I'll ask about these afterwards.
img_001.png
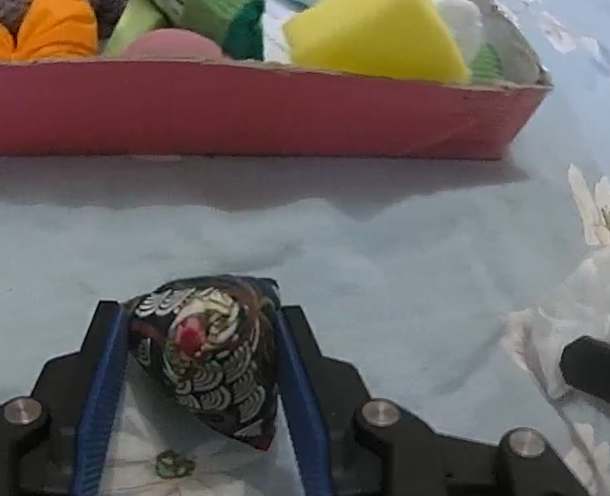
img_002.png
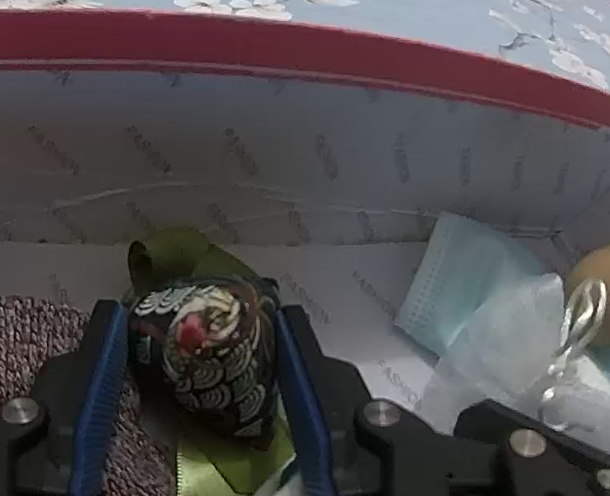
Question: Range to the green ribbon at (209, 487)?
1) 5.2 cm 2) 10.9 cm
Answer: 2

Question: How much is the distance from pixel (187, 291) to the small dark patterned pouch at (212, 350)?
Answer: 1.7 cm.

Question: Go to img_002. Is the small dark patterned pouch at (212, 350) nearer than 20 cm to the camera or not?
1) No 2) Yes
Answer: 2

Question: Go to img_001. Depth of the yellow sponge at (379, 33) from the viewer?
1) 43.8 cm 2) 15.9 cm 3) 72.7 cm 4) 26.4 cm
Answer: 2

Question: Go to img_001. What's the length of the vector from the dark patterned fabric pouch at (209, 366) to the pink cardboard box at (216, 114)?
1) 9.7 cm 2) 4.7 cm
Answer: 1

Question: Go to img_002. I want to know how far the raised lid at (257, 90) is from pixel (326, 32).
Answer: 2.4 cm.

